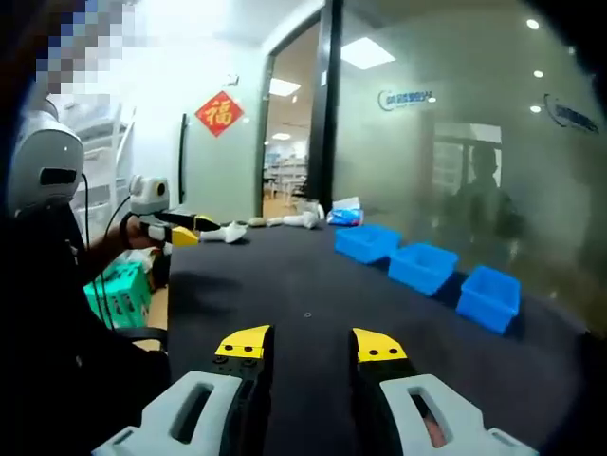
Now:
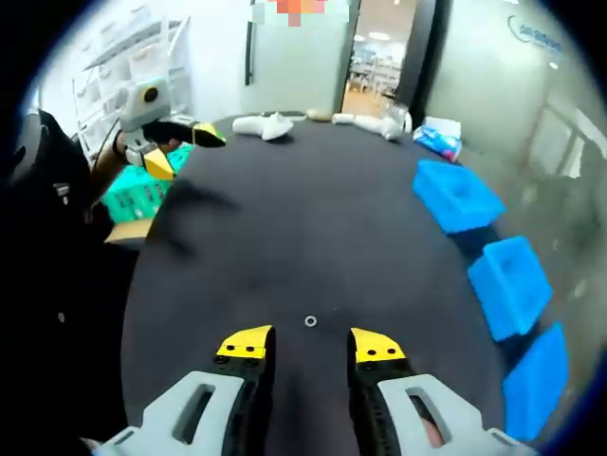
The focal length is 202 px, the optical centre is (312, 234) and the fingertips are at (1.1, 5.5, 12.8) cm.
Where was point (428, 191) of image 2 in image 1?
[346, 246]
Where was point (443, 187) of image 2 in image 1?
[358, 240]
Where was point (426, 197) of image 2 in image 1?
[346, 250]
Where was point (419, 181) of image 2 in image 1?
[339, 244]
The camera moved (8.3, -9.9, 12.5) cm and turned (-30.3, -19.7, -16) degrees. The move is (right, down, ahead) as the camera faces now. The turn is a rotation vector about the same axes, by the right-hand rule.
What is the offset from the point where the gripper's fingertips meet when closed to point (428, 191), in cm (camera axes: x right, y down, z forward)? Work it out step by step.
Match in image 1: (346, 246)
Lens distortion: too large to triangulate
Estimated depth ≈ 27.3 cm
Right of the camera ≈ 18.0 cm
Down from the camera ≈ -6.7 cm
Offset = (right, down, depth) - fingertips = (18.0, -6.7, 27.3) - (1.1, 5.5, 12.8) = (16.9, -12.2, 14.5) cm
Would the fingertips close on that exact spot? no
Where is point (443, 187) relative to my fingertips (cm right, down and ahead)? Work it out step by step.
Match in image 1: (358, 240)
Lens distortion: too large to triangulate
Estimated depth ≈ 24.2 cm
Right of the camera ≈ 18.9 cm
Down from the camera ≈ -6.8 cm
Offset = (right, down, depth) - fingertips = (18.9, -6.8, 24.2) - (1.1, 5.5, 12.8) = (17.8, -12.3, 11.4) cm
Would the fingertips close on that exact spot? no
